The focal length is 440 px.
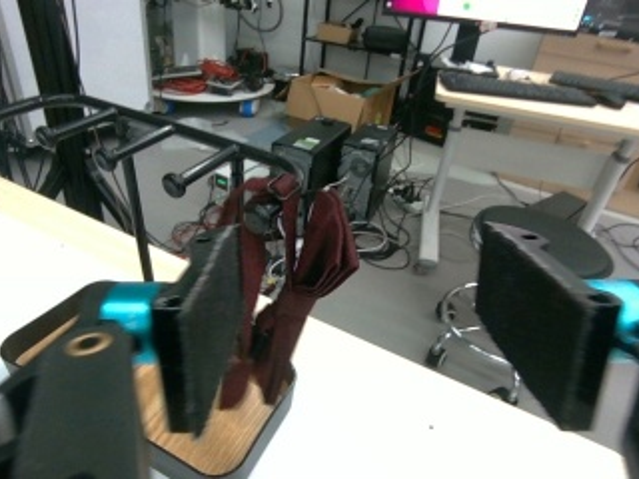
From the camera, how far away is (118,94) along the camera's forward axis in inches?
79.91

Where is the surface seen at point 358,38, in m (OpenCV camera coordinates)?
(0.261, -1.341, 2.891)

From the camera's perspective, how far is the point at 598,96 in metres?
1.30

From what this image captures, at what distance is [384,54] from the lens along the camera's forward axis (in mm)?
2845

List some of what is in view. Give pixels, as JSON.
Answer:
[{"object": "black metal rack", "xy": [138, 144]}, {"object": "dark red strap", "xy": [292, 270]}]

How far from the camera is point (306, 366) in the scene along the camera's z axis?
1.174ft

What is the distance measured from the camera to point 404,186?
205.8cm

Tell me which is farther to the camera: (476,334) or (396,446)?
(476,334)

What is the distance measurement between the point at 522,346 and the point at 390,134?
178.8 centimetres

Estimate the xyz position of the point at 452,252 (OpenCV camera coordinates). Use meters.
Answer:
(0.538, 0.052, 1.764)

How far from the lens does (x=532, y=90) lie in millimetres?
1277

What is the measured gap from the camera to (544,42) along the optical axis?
6.702 feet

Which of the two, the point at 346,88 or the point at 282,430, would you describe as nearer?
the point at 282,430

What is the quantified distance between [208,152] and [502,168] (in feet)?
4.76

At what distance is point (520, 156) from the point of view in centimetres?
168.1

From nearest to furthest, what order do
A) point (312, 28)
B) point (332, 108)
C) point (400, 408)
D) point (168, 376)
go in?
point (168, 376) < point (400, 408) < point (332, 108) < point (312, 28)

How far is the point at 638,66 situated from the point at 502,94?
46.88 inches

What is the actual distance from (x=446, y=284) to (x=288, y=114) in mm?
1595
